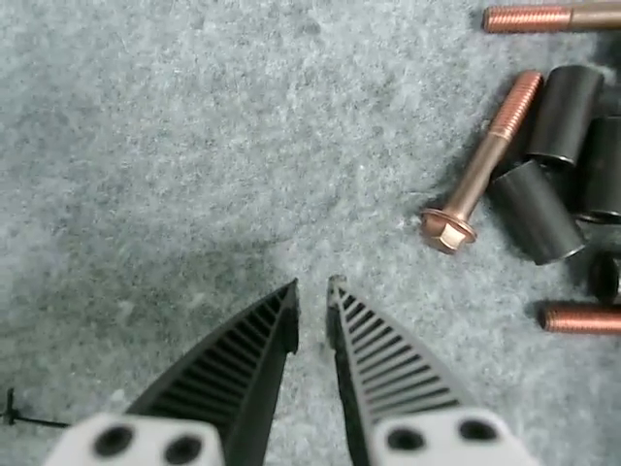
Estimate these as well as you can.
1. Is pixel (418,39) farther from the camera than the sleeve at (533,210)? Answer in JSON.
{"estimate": true}
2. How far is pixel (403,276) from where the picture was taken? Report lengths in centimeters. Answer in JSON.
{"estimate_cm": 16.2}
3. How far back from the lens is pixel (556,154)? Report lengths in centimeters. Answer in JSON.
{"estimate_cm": 14.7}
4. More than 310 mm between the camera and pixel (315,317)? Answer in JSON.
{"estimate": false}
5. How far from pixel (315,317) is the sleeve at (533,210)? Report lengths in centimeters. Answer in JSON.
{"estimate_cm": 8.4}
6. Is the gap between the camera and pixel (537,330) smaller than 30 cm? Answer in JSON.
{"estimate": true}
